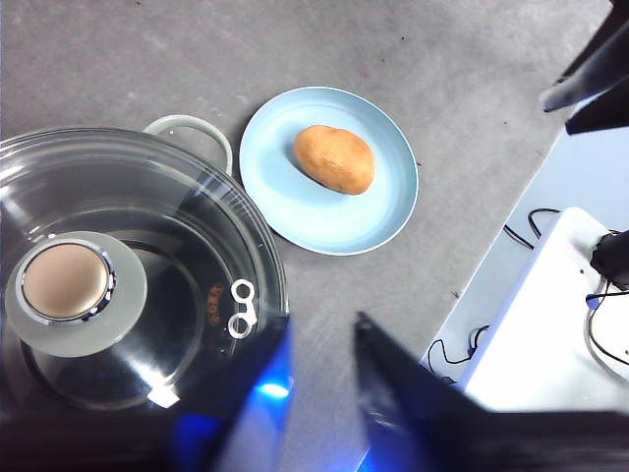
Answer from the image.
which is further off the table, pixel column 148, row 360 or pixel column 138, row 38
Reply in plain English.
Pixel column 148, row 360 is higher.
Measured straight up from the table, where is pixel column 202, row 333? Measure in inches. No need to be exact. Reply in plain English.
Its height is 3 in.
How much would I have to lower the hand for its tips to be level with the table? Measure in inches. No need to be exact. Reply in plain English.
The tips are 12 in up.
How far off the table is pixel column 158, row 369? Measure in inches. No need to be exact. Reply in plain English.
Its height is 3 in.
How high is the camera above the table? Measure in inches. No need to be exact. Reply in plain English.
The camera is at 17 in.
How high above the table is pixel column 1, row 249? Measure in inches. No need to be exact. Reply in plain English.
It's 4 in up.
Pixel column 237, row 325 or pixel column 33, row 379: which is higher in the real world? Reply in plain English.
It's pixel column 237, row 325.
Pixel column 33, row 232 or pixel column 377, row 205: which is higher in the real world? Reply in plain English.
Pixel column 33, row 232 is higher.
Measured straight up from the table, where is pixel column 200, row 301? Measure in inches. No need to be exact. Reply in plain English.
Its height is 3 in.
